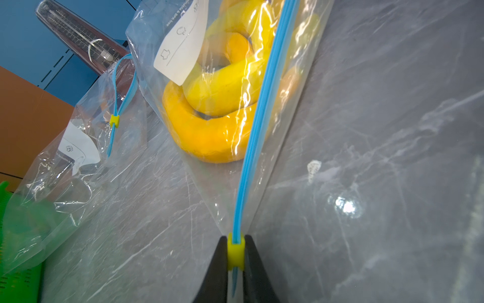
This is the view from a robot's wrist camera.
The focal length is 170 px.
my fingertips and the blue zip strip at (116,111), less than 100mm apart? (Y/N)
N
How far ahead of the fingertips, along the gripper's axis, is the bag at (200,45)? A rough figure will do. Reply in plain English.
104mm ahead.
Shift the hand to face the bag at (200,45): how much over and up or down? A rough figure will do. Reply in plain English.
Needs 31mm left and 96mm up to point at the bag at (200,45).
